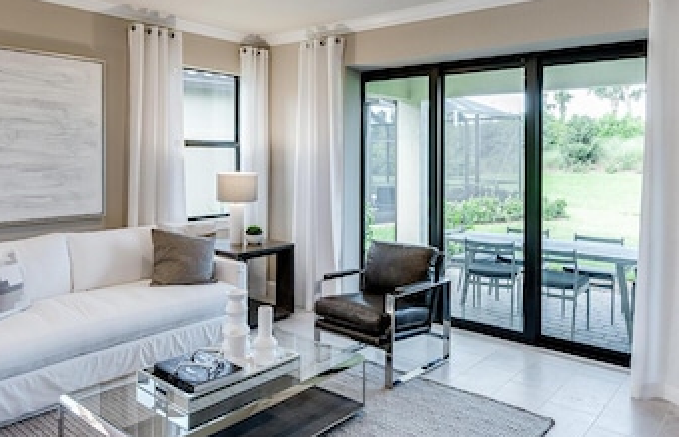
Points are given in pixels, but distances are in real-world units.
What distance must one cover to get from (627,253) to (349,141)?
2419 millimetres

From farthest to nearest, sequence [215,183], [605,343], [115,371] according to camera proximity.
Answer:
1. [215,183]
2. [605,343]
3. [115,371]

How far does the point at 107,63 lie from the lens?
4.48 metres

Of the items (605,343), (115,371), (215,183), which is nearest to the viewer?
(115,371)

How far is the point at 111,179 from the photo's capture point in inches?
180

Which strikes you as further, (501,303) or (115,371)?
(501,303)

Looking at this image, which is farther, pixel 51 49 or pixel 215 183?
pixel 215 183

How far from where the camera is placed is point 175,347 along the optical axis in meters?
3.82

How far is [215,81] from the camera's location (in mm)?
5411

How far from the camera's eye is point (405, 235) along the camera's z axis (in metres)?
5.15

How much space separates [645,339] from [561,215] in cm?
107

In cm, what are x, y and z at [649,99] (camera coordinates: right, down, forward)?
(185, -71, 347)

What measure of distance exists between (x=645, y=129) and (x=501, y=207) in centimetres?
125

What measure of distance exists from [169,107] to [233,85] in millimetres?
971

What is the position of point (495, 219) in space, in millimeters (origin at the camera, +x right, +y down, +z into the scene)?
(1234, 10, 4580)

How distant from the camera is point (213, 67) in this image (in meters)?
5.27

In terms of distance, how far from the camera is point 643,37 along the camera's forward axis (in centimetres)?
372

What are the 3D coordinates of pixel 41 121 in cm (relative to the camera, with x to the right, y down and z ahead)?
(-214, -69, 409)

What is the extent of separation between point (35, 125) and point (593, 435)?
4.07 m

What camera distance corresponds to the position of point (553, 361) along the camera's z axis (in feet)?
13.4

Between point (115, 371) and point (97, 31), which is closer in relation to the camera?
point (115, 371)

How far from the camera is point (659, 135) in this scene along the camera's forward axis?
3467 millimetres

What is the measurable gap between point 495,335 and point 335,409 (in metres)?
1.96
